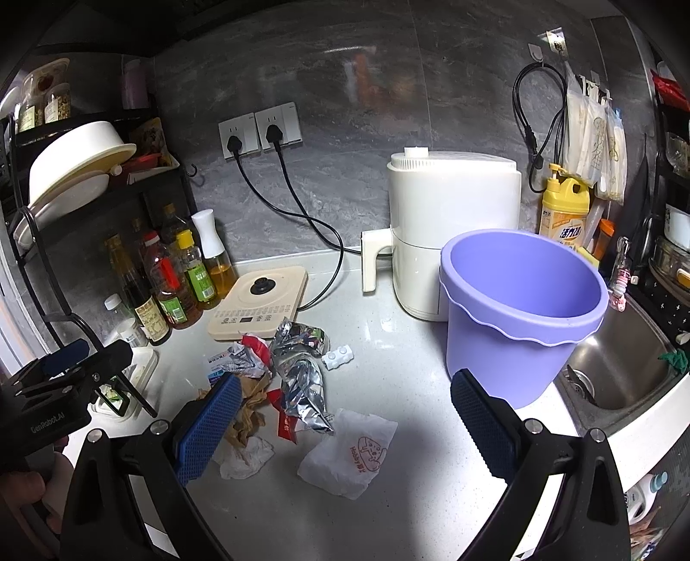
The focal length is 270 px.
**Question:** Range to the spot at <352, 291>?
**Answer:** 545 mm

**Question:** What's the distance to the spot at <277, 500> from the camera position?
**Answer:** 216 mm

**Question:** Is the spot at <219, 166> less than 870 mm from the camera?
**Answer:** Yes

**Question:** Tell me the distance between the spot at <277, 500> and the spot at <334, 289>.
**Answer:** 417 mm

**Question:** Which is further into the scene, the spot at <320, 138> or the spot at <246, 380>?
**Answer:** The spot at <320, 138>

